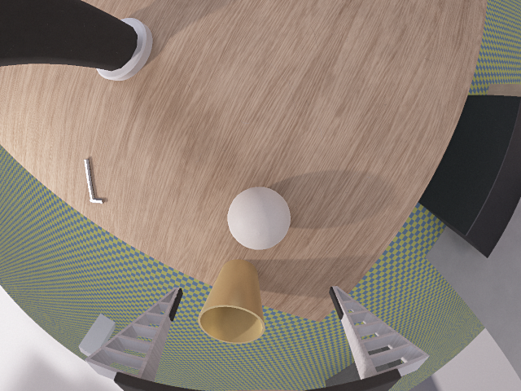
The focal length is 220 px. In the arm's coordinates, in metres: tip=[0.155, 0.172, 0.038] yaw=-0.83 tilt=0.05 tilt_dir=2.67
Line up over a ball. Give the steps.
Ball: at (259, 217)
Going straight down, the gripper lands at: (259, 228)
Gap right in the picture ≈ -0.001 m
Gap up in the picture ≈ 0.011 m
Picture right, in the arm's axes = (cos(yaw), sin(yaw)) = (cos(-0.83), sin(-0.83)) = (0.675, -0.738)
Picture up, in the arm's axes = (-sin(yaw), cos(yaw)) = (0.738, 0.675)
Move = gap right × picture right + gap up × picture up = -0.001 × (0.675, -0.738) + 0.011 × (0.738, 0.675) = (0.007, 0.008) m
Goal = tip + move = (0.155, 0.172) + (0.007, 0.008) = (0.162, 0.180) m
Distance to move = √(0.007² + 0.008²) = 0.011 m
Lined up before the move (within 0.02 m)? 0.011 < 0.02, so yes
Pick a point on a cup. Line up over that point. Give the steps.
Cup: at (234, 294)
Going straight down, the gripper lands at: (259, 228)
Gap right in the picture ≈ -0.028 m
Gap up in the picture ≈ -0.081 m
Picture right, in the arm's axes = (cos(yaw), sin(yaw)) = (cos(-0.83), sin(-0.83)) = (0.675, -0.738)
Picture up, in the arm's axes = (-sin(yaw), cos(yaw)) = (0.738, 0.675)
Move = gap right × picture right + gap up × picture up = -0.028 × (0.675, -0.738) + (-0.081) × (0.738, 0.675) = (-0.079, -0.034) m
Goal = tip + move = (0.155, 0.172) + (-0.079, -0.034) = (0.076, 0.138) m
Distance to move = √((-0.079)² + (-0.034)²) = 0.086 m
Lined up before the move (within 0.02 m)? 0.086 ≥ 0.02, so no
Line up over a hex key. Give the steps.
Hex key: at (90, 183)
Going straight down, the gripper lands at: (259, 228)
Gap right in the picture ≈ -0.271 m
Gap up in the picture ≈ 0.028 m
Picture right, in the arm's axes = (cos(yaw), sin(yaw)) = (cos(-0.83), sin(-0.83)) = (0.675, -0.738)
Picture up, in the arm's axes = (-sin(yaw), cos(yaw)) = (0.738, 0.675)
Move = gap right × picture right + gap up × picture up = -0.271 × (0.675, -0.738) + 0.028 × (0.738, 0.675) = (-0.162, 0.219) m
Goal = tip + move = (0.155, 0.172) + (-0.162, 0.219) = (-0.007, 0.391) m
Distance to move = √((-0.162)² + 0.219²) = 0.272 m
Lined up before the move (within 0.02 m)? 0.272 ≥ 0.02, so no
